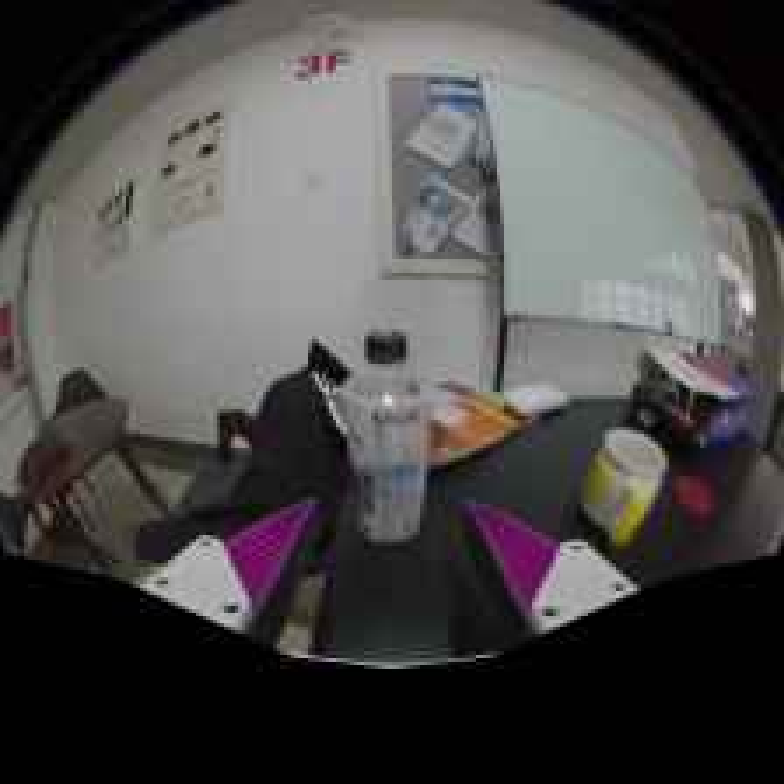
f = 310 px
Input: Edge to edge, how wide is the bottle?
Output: 57 mm.
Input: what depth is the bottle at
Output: 205 mm.
